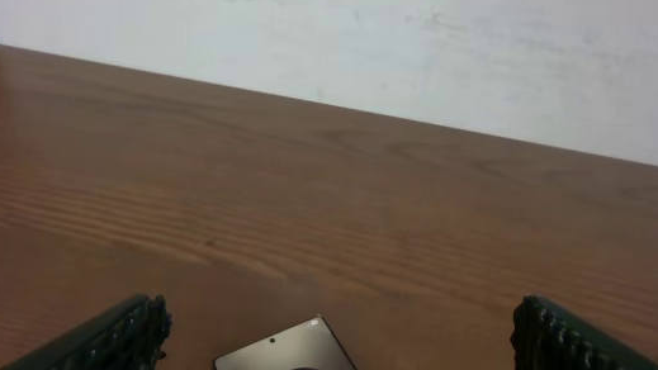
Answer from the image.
the spot at (116, 349) depth value = 80 millimeters.
real distance the spot at (198, 36) to the spot at (116, 349) = 571 millimeters.
the spot at (166, 112) camera distance = 516 millimeters.
the spot at (50, 71) distance from lens = 561 millimeters.
